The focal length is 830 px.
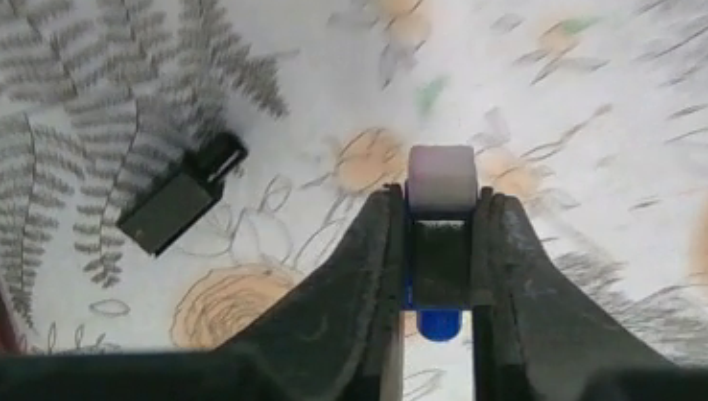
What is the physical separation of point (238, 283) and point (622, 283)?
0.350ft

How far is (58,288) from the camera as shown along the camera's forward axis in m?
0.224

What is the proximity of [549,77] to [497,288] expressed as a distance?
12.4 centimetres

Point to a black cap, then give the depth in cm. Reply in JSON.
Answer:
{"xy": [183, 192], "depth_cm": 20.2}

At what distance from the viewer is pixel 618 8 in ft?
0.659

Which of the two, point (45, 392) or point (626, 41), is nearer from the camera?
point (45, 392)

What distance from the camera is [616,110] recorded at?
8.33 inches

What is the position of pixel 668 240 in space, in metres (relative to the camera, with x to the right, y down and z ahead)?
(0.090, 0.012, 0.228)

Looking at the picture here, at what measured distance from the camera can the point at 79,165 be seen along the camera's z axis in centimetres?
21.1

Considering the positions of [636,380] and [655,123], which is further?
[655,123]

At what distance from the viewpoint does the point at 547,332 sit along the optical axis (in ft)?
0.269

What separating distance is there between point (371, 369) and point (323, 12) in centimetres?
13.8

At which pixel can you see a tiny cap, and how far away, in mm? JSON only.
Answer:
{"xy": [440, 181], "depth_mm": 137}

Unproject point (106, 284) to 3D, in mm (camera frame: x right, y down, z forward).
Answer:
(-62, 21, 224)

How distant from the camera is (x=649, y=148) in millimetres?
217

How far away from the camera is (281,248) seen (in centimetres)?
22.2

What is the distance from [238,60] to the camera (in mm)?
202

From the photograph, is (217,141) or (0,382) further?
(217,141)

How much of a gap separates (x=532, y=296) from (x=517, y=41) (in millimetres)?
123
